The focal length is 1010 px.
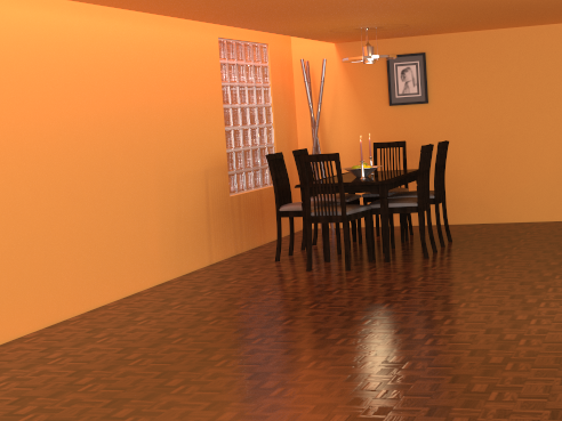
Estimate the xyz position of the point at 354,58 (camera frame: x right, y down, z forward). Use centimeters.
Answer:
(56, -116, 771)

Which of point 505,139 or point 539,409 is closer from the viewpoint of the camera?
point 539,409

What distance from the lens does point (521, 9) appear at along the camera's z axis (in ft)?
23.3

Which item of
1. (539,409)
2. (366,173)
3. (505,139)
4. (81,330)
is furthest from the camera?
(505,139)

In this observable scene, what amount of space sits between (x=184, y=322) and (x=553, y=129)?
4.51 m

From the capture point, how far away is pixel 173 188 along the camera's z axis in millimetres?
7096

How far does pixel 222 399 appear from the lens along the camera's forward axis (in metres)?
3.88

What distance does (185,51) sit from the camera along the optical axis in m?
7.35

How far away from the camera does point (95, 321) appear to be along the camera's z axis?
570 centimetres

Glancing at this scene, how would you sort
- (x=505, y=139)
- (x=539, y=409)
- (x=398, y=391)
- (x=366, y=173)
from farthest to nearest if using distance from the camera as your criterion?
(x=505, y=139)
(x=366, y=173)
(x=398, y=391)
(x=539, y=409)

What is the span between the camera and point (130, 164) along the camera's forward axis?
655 centimetres

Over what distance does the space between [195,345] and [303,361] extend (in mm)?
702

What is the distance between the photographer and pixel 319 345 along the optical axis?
4.67m

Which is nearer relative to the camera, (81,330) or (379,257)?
(81,330)

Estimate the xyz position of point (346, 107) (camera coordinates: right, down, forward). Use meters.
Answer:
(0.61, -0.95, 9.32)

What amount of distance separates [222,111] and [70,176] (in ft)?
7.33

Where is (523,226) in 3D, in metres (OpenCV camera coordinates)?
(2.08, 0.14, 8.57)

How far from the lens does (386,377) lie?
401 cm

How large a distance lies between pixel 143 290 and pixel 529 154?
387 cm

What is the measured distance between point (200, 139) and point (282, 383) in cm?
375

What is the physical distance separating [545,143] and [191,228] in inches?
131

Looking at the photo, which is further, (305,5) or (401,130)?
(401,130)

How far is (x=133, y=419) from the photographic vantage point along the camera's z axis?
3.71 metres
